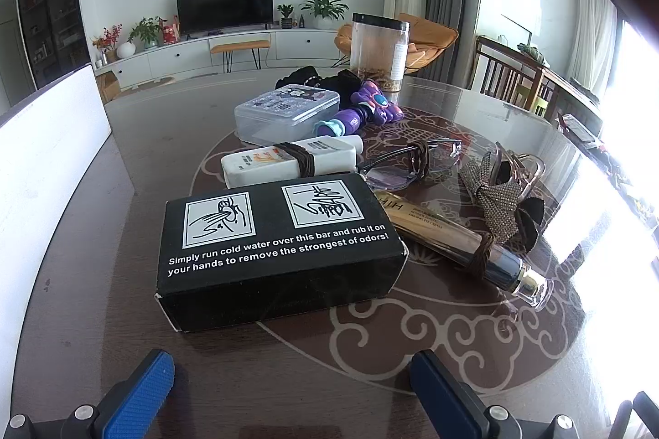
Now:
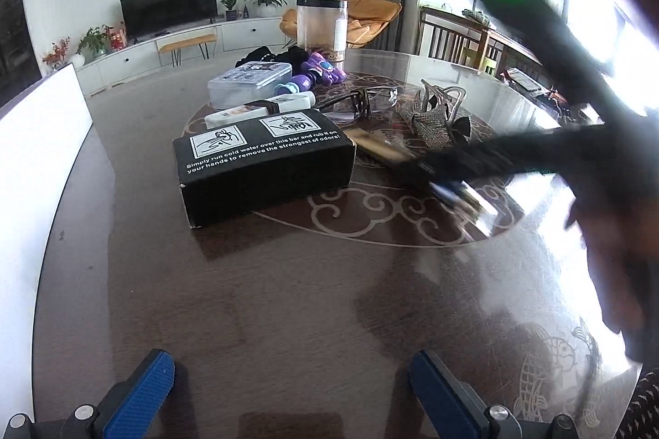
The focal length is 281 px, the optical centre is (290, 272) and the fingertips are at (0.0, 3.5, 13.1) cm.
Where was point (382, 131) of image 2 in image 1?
[439, 203]
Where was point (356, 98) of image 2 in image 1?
[414, 154]
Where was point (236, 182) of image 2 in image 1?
[232, 291]
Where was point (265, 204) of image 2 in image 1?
[274, 314]
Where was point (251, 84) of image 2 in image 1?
[286, 118]
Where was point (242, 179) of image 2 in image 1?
[241, 289]
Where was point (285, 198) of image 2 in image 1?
[301, 308]
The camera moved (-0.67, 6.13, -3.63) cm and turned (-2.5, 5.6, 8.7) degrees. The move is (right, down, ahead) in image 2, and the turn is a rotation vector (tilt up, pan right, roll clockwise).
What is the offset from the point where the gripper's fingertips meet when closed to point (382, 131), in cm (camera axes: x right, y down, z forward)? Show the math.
Same point in image 1: (439, 203)
Lens distortion: too large to triangulate
Depth ≈ 25.5 cm
Right of the camera ≈ 9.6 cm
Down from the camera ≈ -14.7 cm
From the fingertips = (right, down, depth) − fingertips = (9.6, -14.7, 25.5) − (0.0, 3.5, 13.1) = (9.6, -18.2, 12.4) cm
If I closed now, would that point be between the fingertips? no
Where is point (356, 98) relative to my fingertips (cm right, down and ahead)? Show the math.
Same point in image 1: (414, 154)
Lens distortion: too large to triangulate
Depth ≈ 25.0 cm
Right of the camera ≈ 7.0 cm
Down from the camera ≈ -18.3 cm
From the fingertips = (right, down, depth) − fingertips = (7.0, -18.3, 25.0) − (0.0, 3.5, 13.1) = (7.0, -21.8, 11.9) cm
If I closed now, would that point be between the fingertips? no
